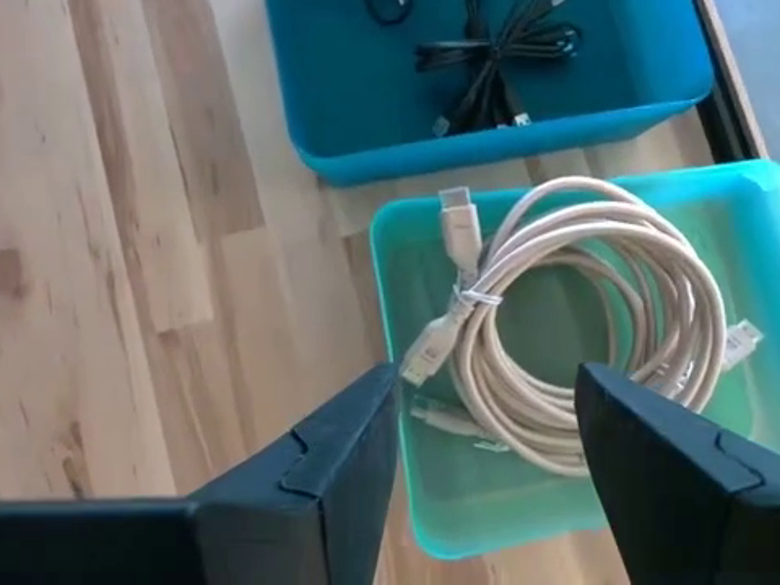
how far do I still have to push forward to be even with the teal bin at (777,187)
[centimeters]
23 cm

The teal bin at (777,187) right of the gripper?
yes

